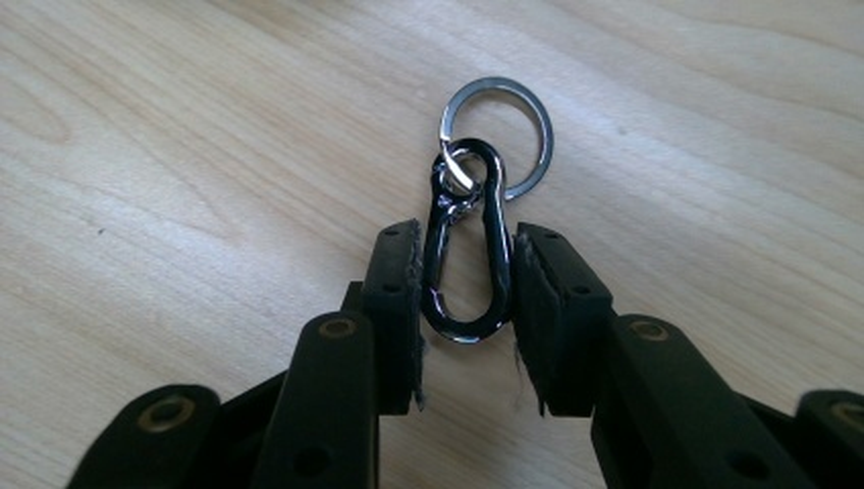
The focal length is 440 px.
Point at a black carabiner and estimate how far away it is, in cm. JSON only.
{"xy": [451, 204], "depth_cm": 9.3}
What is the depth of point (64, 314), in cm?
11.3
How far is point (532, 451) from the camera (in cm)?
11.9
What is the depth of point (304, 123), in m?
0.113
